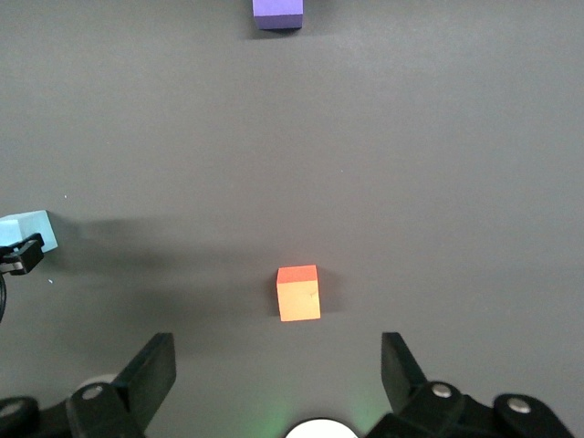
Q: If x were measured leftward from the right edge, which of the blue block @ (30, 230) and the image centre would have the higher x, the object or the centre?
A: the object
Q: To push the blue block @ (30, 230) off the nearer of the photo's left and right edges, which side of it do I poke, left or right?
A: right
